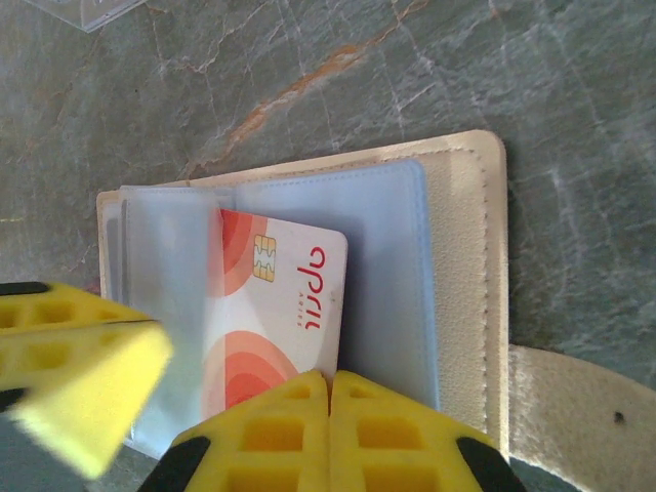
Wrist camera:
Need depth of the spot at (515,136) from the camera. 7.5 cm
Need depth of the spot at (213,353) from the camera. 12.0 cm
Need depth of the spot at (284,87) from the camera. 11.1 cm
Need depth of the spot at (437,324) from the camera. 8.6 cm
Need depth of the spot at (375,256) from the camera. 8.8 cm
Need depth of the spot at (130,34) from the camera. 16.1 cm
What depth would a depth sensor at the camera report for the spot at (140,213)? 14.1 cm
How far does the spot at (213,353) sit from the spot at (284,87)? 8.0 cm
